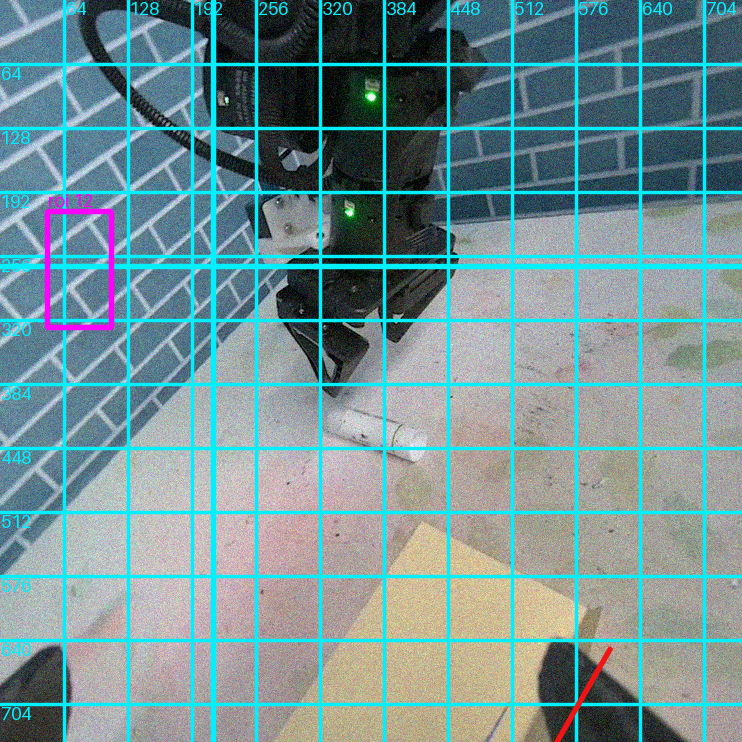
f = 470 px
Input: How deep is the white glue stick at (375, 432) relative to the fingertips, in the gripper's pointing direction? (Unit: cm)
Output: 28
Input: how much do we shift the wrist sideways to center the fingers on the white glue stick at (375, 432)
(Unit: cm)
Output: 7 to the right
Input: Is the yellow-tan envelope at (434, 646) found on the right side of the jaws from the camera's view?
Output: yep
